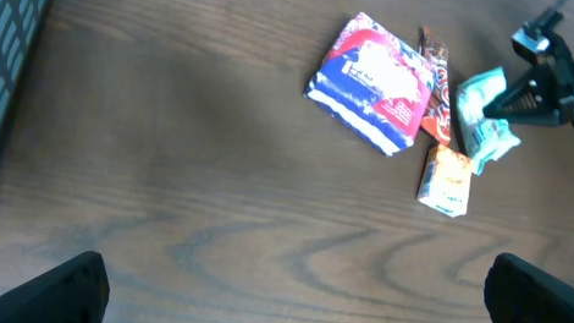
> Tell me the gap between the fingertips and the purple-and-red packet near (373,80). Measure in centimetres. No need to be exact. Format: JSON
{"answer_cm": 39}
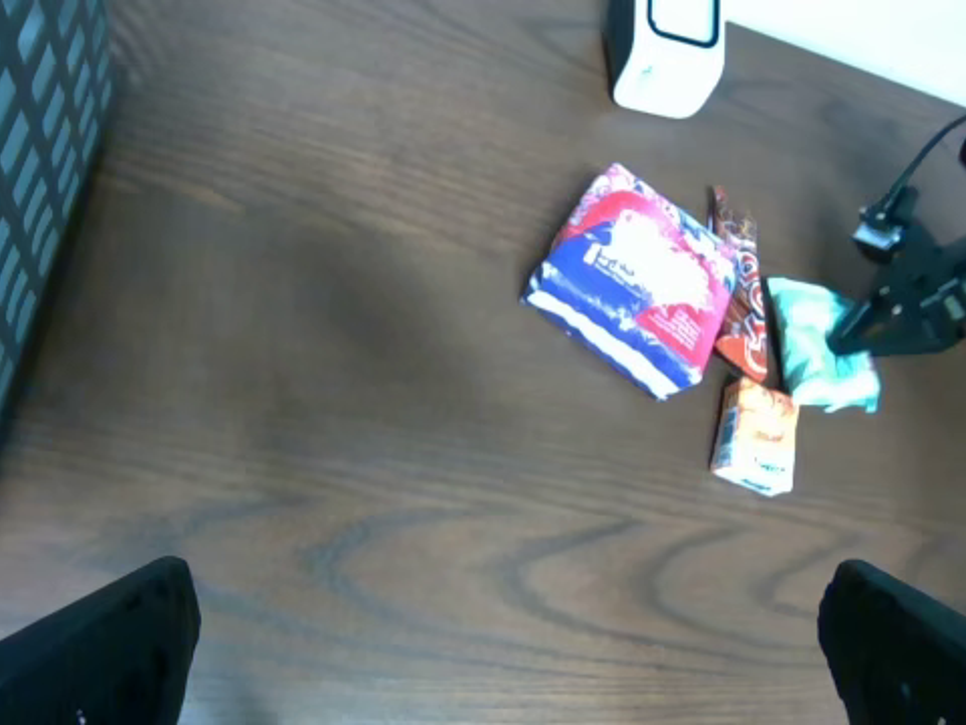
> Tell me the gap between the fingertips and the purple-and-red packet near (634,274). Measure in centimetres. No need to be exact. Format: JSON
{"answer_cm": 39}
